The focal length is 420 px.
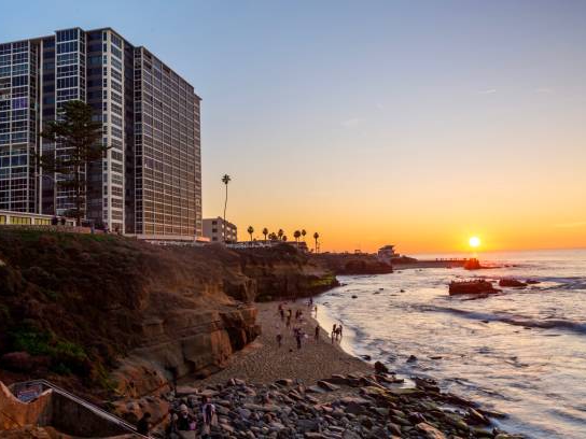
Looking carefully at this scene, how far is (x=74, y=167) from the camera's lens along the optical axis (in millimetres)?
44452

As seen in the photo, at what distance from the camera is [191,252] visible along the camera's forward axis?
197 ft

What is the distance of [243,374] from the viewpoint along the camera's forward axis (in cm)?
2648

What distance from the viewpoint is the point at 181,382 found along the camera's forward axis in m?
23.3

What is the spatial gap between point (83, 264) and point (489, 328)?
42285mm

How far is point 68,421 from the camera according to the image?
1320 cm

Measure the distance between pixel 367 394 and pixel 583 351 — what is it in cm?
2402

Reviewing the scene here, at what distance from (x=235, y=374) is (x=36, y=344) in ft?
38.5

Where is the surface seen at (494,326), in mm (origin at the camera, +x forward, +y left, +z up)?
(48981, -23524, -12497)

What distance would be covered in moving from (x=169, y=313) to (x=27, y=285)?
747cm

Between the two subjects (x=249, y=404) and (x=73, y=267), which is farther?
(x=73, y=267)

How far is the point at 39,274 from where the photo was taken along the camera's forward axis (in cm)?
2391

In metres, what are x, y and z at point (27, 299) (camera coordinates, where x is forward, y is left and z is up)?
(20.89, 12.96, -3.93)

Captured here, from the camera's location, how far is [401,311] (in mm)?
62411

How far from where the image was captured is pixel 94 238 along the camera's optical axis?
1319 inches

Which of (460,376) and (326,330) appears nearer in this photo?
(460,376)

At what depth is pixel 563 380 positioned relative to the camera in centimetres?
2799

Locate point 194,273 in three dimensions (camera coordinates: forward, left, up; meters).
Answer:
(34.78, 8.05, -4.46)

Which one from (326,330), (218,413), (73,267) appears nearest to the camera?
(218,413)

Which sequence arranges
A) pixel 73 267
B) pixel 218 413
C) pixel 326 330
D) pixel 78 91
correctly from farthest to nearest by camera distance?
1. pixel 78 91
2. pixel 326 330
3. pixel 73 267
4. pixel 218 413

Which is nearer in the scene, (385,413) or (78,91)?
(385,413)

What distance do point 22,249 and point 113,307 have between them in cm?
757

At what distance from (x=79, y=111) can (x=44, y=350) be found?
3206 centimetres
